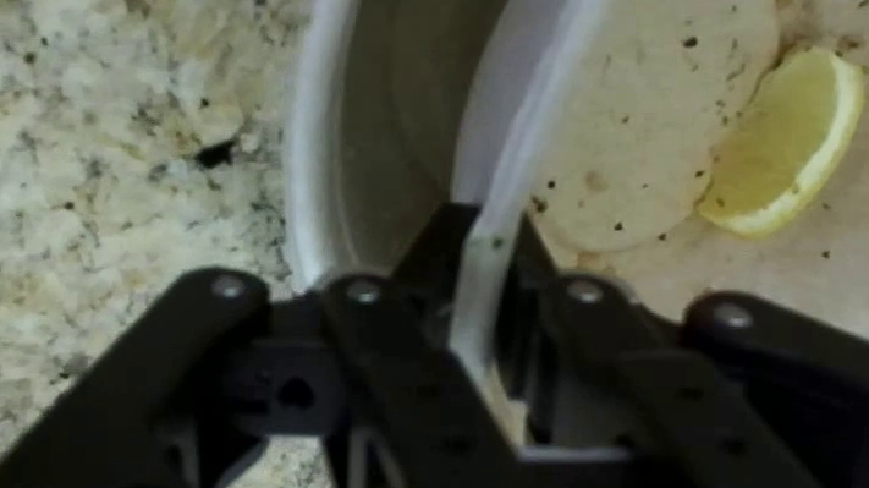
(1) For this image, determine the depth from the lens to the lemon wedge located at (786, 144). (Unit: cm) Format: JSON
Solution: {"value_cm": 24.1}
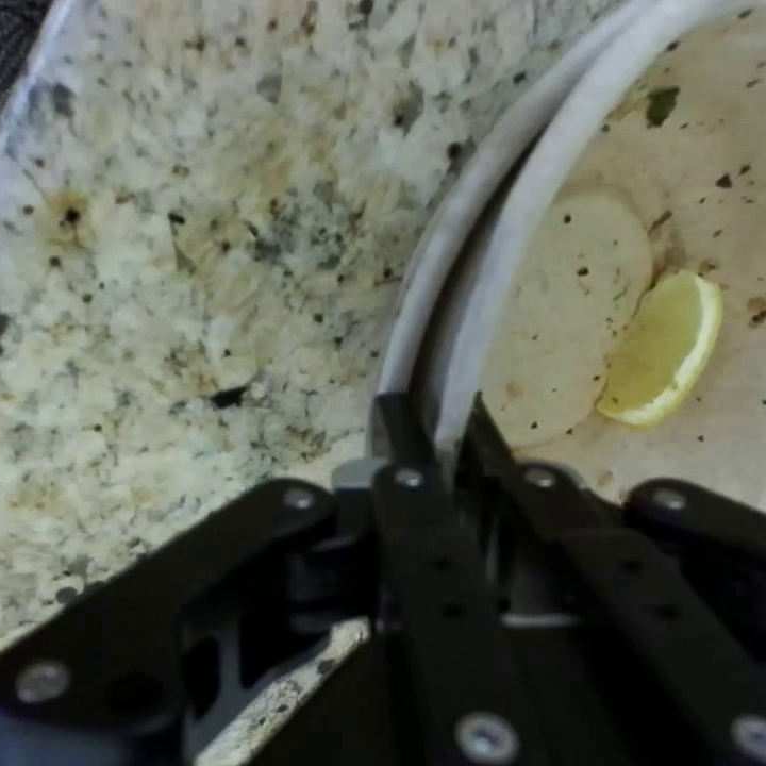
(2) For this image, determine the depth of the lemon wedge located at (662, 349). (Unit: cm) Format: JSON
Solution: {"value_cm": 26.3}
